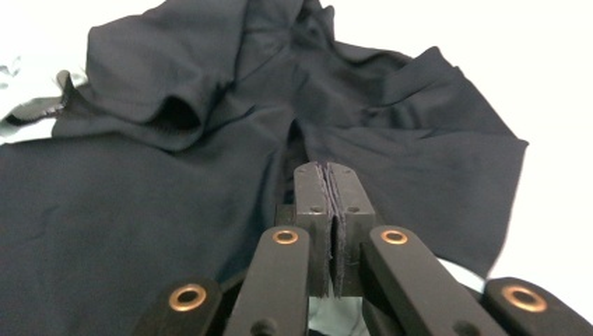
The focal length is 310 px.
Q: please estimate depth for pixel x=341, y=69
Tell me briefly.
A: Approximately 21 cm.
Q: Tell me if pixel x=395, y=100 is nearer to the camera than 40 cm. Return a boolean.
A: true
Q: farther from camera: pixel x=86, y=118 than pixel x=108, y=269? Return a boolean.
A: true
Q: Which has the lower depth value, pixel x=17, y=256 or pixel x=431, y=259? Answer in a sentence.
A: Pixel x=431, y=259 is closer.
